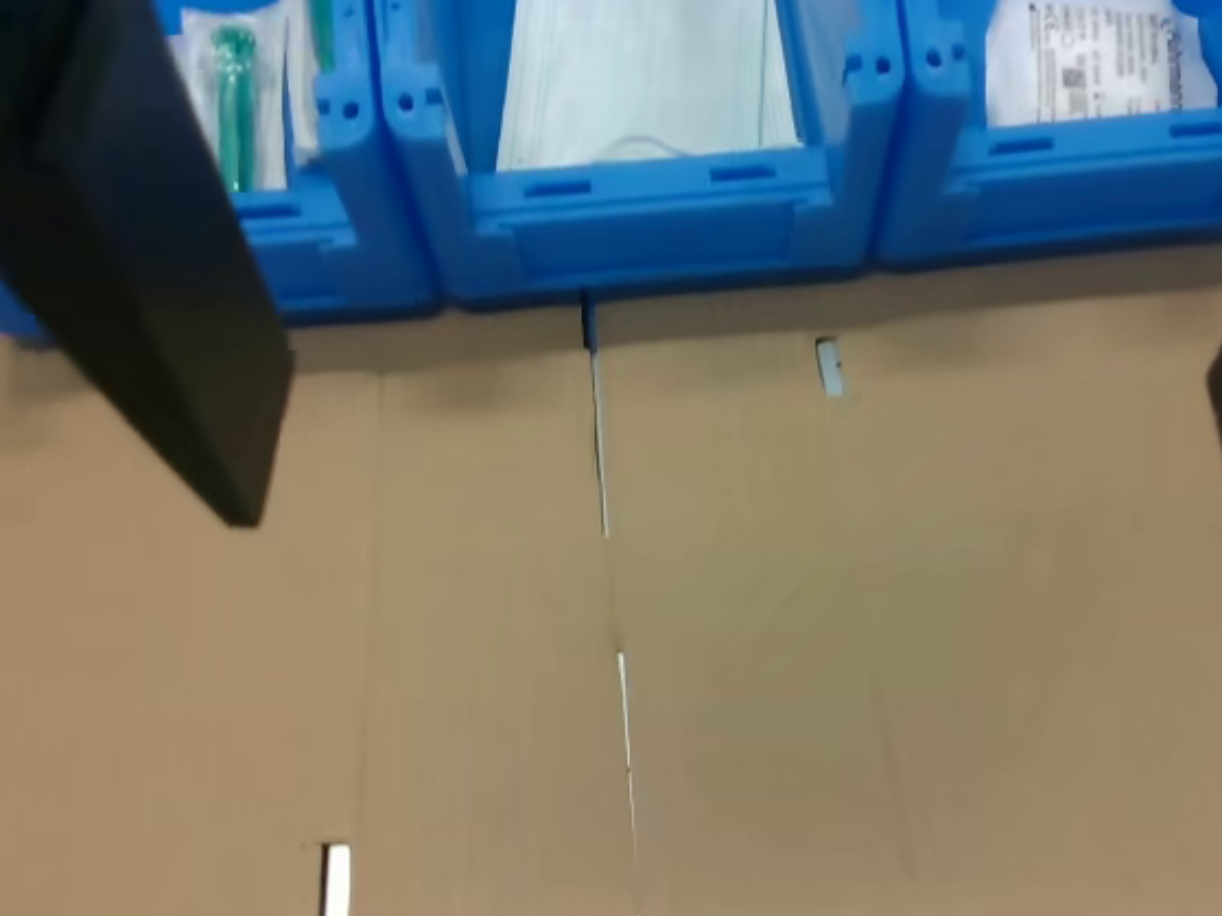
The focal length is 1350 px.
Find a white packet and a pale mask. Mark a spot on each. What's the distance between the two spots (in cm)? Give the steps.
White packet: at (1096, 55), depth ≈ 48.7 cm
Pale mask: at (643, 86), depth ≈ 49.9 cm
Gap in the image plane ≈ 16.2 cm
Depth gap = 49.9 - 48.7 = 1.2 cm
Total distance = sqrt(gap in the image plane^2 + depth gap^2) = sqrt(16.2^2 + 1.2^2) = 16.2 cm
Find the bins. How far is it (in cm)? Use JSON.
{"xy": [656, 165], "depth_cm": 43.4}
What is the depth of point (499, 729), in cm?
39.1
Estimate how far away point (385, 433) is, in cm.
44.9
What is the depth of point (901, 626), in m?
0.409
